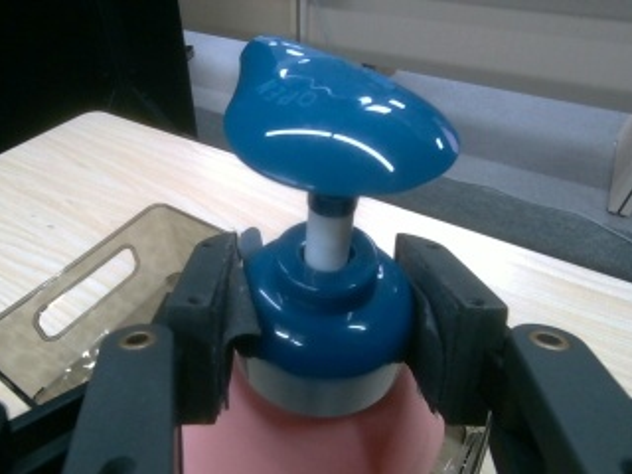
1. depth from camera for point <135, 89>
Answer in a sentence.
Looking through the camera, point <135, 89> is about 1.43 m away.
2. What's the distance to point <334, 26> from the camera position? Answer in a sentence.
The camera depth at point <334, 26> is 1.63 m.
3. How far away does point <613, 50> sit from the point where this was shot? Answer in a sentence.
In camera coordinates, point <613, 50> has a depth of 1.31 m.
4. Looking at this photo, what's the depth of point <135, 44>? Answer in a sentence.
From the viewpoint of this photo, point <135, 44> is 1.34 m away.
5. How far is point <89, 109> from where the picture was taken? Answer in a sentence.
From the viewpoint of this photo, point <89, 109> is 1.35 m away.
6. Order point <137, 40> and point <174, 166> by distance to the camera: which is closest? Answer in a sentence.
Of point <137, 40> and point <174, 166>, the camera is closer to point <174, 166>.
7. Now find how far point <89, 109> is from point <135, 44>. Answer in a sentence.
Measured in 3D, the distance from point <135, 44> to point <89, 109> is 0.26 m.
